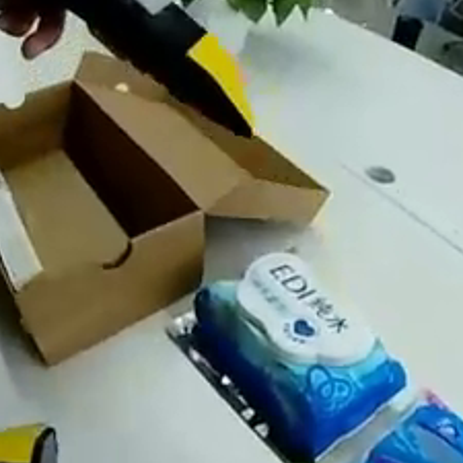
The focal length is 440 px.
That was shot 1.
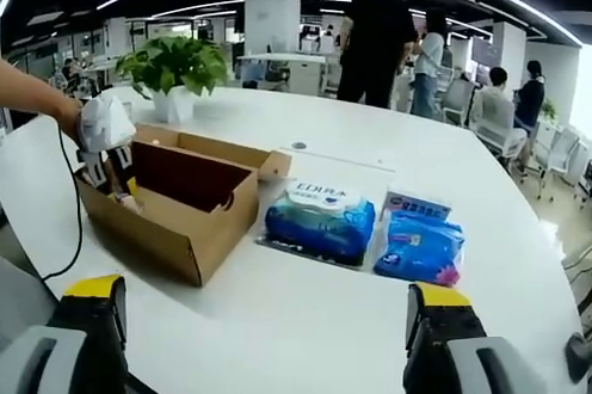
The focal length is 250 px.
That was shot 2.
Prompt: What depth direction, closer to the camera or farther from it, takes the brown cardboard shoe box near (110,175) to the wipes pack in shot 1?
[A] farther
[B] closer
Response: [B] closer

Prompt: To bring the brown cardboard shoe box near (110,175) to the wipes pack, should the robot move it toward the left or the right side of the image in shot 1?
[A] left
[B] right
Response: [B] right

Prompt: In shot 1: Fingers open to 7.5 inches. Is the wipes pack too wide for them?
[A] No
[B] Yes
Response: [A] No

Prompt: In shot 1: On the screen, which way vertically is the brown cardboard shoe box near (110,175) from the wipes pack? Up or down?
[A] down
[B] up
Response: [B] up

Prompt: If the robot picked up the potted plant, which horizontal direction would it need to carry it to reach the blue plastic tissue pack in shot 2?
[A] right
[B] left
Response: [A] right

